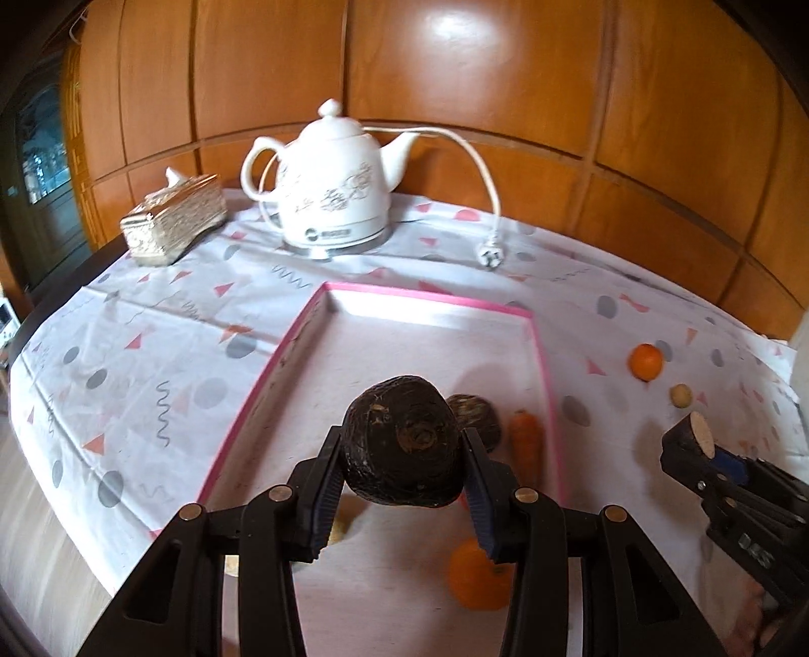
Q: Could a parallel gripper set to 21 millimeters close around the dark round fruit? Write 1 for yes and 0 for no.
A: 0
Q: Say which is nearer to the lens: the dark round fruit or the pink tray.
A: It looks like the dark round fruit is nearer.
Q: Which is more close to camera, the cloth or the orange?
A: That's the orange.
